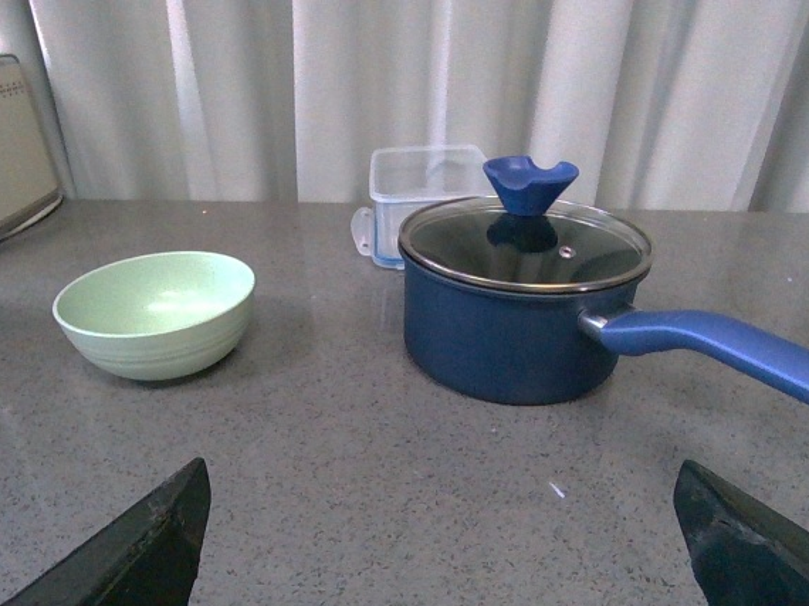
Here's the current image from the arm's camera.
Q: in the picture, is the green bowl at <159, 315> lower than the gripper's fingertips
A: No.
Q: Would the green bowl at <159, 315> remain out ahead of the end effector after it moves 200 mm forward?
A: yes
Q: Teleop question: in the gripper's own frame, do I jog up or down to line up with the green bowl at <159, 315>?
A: The gripper should go down.
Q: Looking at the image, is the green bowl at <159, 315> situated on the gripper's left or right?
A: For the green bowl at <159, 315>, it's left.
